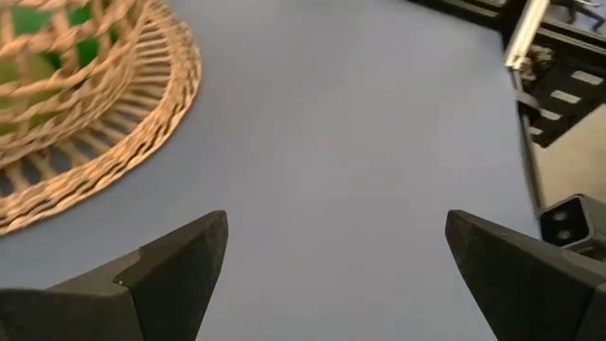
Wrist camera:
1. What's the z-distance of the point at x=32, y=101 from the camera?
0.174 metres.
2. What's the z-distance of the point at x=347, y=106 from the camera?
0.341 metres.
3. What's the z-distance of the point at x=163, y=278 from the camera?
0.070 metres.
